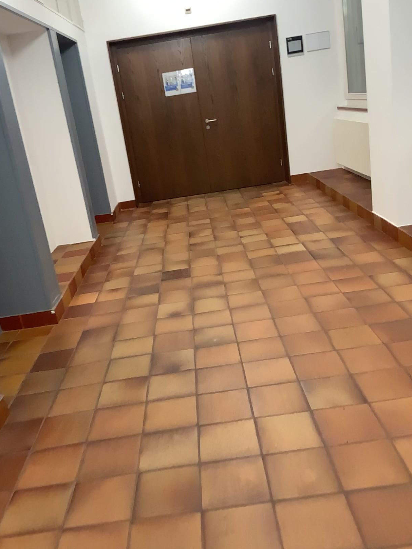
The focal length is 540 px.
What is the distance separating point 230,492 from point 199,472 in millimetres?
171

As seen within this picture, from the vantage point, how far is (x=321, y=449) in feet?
7.03

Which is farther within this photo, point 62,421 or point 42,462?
point 62,421

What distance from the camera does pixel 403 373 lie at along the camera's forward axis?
8.42 feet

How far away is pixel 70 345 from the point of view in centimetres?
339

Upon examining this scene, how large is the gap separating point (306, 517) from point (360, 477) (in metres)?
0.27

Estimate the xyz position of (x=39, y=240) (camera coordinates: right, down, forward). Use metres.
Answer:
(-1.16, -0.24, 3.74)

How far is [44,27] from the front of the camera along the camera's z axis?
451 cm

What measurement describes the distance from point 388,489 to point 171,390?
1149 mm

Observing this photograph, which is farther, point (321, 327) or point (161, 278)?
point (161, 278)

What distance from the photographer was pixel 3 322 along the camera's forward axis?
3783mm

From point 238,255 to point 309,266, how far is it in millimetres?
712

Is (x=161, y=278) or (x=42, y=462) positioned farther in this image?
(x=161, y=278)

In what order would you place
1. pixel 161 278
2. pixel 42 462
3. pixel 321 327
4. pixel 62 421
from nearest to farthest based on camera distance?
pixel 42 462 → pixel 62 421 → pixel 321 327 → pixel 161 278

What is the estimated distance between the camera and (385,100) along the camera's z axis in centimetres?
419

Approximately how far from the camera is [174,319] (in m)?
3.55

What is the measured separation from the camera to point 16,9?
3.79 meters

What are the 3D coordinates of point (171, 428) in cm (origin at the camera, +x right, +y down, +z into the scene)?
(-15, 68, 241)

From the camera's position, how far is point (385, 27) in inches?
159

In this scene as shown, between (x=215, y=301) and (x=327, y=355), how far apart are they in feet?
3.57

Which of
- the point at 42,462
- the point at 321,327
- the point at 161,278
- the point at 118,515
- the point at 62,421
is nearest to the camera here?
the point at 118,515

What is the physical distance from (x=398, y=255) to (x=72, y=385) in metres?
2.55

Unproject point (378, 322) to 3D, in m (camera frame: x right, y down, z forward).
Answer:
(0.97, 0.27, 3.10)
